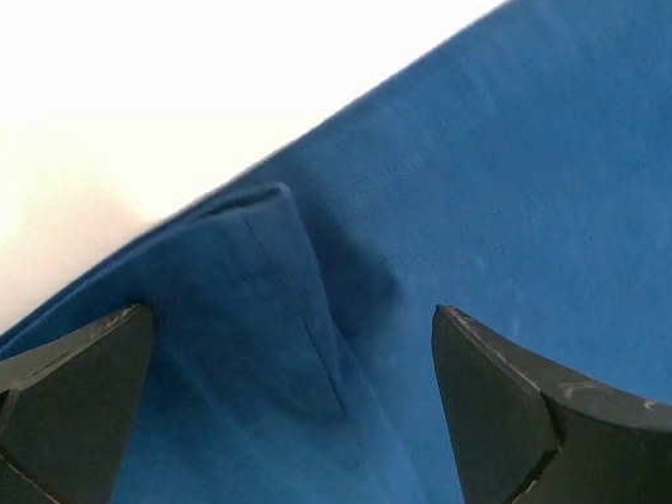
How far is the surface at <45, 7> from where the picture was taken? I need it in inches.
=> 4.6
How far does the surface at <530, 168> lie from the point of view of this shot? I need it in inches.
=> 6.7
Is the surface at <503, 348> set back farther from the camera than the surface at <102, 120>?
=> no
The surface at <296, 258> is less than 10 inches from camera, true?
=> yes
